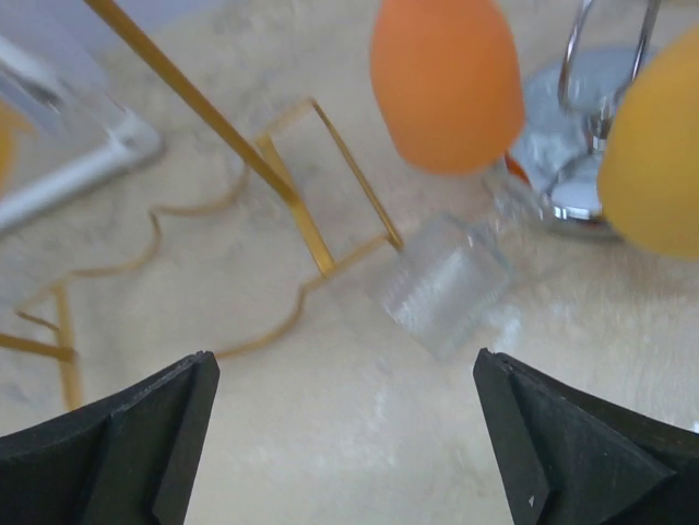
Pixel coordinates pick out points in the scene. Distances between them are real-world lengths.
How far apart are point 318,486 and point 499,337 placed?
0.529 ft

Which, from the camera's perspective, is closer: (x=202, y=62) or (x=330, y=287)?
(x=330, y=287)

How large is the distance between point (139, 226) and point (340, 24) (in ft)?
0.94

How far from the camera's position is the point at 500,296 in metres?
0.32

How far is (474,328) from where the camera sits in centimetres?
32.4

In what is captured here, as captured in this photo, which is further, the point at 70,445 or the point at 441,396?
the point at 441,396

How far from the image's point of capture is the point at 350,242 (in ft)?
1.26

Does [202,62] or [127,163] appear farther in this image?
[202,62]

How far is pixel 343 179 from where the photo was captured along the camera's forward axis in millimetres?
408

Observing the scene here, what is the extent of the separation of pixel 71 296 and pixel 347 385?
1.052ft

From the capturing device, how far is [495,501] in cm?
28.3

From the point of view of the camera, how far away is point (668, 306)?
0.28 metres

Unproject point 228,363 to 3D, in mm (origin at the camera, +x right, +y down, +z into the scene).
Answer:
(-98, 82, 387)

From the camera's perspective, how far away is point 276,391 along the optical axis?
1.189 feet

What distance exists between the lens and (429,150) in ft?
0.87

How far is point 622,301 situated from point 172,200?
40.4cm

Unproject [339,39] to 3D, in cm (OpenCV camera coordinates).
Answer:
(-1.0, -21.9, 46.8)

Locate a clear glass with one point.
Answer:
[445, 282]
